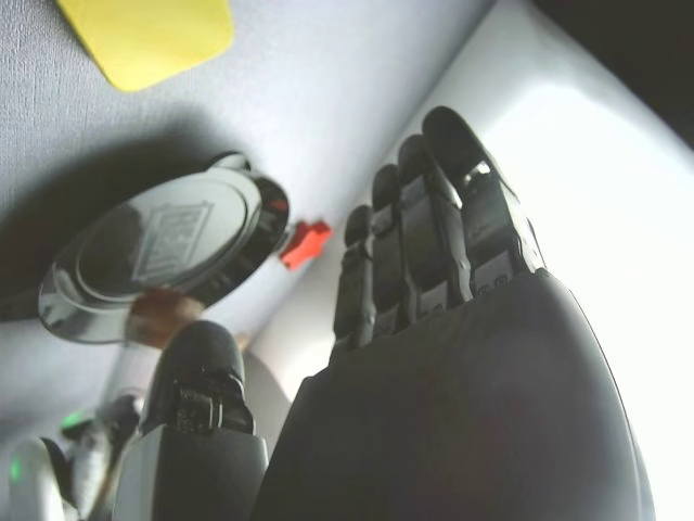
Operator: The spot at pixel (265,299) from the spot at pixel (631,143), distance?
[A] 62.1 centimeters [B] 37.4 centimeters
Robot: [B] 37.4 centimeters
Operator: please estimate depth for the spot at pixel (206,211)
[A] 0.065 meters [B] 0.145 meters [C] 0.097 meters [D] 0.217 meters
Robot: [D] 0.217 meters
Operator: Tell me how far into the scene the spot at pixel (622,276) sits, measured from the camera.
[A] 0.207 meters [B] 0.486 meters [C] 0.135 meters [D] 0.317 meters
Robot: [D] 0.317 meters
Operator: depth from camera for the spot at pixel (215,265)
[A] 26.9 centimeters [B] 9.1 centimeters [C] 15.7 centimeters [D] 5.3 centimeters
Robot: [A] 26.9 centimeters
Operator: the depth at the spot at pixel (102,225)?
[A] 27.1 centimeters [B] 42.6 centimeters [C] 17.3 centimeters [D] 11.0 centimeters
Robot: [C] 17.3 centimeters
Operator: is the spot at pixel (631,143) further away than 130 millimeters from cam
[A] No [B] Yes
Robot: [B] Yes
